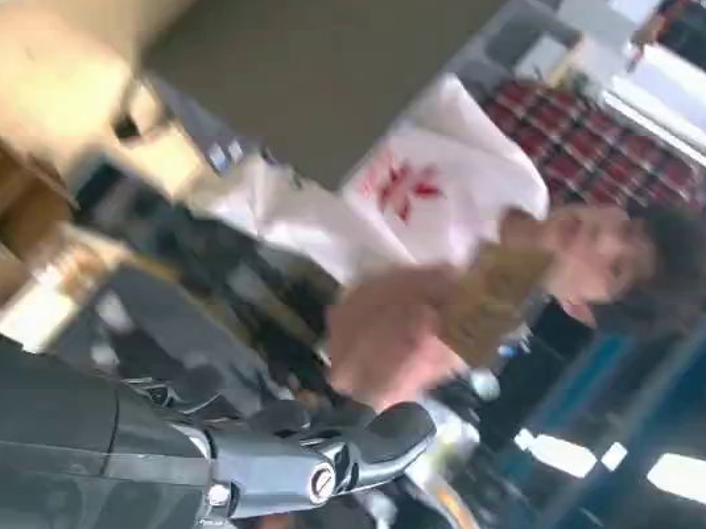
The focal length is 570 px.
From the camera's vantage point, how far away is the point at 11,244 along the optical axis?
299mm

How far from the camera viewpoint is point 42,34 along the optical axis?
37.2 centimetres

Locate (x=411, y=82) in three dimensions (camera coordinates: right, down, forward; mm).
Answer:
(35, -113, 360)

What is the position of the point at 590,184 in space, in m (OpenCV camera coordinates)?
(0.643, -0.220, 1.621)

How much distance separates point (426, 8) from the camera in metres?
0.389

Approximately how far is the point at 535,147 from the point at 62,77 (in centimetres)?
147.7

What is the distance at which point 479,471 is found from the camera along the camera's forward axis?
2.093 m

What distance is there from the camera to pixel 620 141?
164.8 cm

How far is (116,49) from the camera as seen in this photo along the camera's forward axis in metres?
0.443

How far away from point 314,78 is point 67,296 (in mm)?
396

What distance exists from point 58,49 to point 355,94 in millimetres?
218

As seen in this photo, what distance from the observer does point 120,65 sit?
0.457 meters

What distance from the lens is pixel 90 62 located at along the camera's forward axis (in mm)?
426

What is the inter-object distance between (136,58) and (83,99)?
0.060 meters

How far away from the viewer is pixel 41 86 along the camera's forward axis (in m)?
0.394

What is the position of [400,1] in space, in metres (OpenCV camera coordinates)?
(0.032, -0.183, 0.401)

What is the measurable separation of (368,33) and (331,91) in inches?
2.12

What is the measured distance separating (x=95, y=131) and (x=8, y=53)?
124 mm
